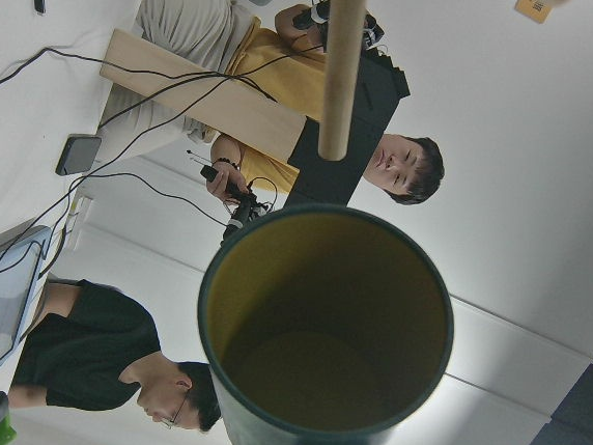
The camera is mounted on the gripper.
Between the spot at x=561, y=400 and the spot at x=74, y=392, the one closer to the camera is the spot at x=74, y=392.
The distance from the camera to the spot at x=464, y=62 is 2.18 m.
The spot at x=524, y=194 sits 2.38 m from the camera.
